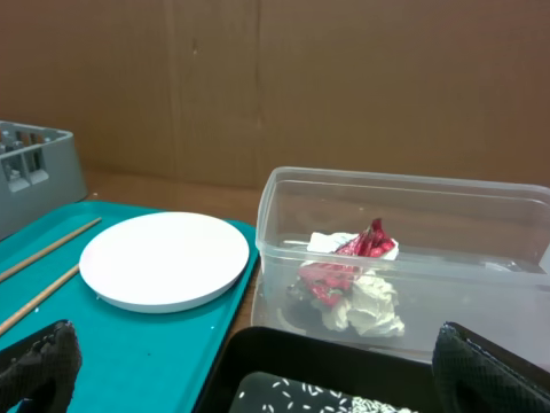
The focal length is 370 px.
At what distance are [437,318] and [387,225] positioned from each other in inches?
6.63

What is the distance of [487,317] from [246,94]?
439mm

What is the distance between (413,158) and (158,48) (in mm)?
431

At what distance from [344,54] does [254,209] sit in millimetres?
260

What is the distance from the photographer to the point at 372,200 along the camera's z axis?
0.45 meters

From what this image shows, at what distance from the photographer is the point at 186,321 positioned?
34.7 centimetres

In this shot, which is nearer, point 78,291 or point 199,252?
point 78,291

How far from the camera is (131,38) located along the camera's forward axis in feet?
1.89

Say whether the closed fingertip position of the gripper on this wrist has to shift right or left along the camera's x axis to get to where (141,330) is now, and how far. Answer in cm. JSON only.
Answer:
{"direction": "left", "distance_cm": 11.7}

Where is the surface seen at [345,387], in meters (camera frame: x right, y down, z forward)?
(0.054, 0.139, 0.290)

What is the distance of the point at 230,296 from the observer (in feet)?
1.25

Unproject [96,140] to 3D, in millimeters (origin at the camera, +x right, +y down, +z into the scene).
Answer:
(-332, -123, 672)

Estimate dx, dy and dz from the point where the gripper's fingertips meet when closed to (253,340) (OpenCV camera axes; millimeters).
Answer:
(-11, 71, 197)

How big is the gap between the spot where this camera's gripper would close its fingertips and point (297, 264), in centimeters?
20.0

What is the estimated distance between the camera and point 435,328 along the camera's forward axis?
31.0 centimetres

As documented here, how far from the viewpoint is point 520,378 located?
6.8 centimetres

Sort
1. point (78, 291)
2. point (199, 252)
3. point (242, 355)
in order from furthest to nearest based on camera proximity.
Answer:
point (199, 252)
point (78, 291)
point (242, 355)

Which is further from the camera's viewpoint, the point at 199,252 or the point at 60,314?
the point at 199,252

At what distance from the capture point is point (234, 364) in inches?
11.23

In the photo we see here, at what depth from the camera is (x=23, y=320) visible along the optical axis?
33.2 cm

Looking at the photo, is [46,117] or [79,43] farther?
[46,117]

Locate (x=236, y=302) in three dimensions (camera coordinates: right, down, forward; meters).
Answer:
(-0.038, 0.094, 0.363)

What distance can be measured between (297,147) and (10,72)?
54.4 cm

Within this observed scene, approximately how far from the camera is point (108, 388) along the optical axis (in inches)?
10.99

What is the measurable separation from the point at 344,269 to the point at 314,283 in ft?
0.10

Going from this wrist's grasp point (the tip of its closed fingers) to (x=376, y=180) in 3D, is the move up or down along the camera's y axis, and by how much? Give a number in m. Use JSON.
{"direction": "up", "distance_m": 0.064}

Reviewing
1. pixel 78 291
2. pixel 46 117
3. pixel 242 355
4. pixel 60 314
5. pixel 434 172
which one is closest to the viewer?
pixel 242 355
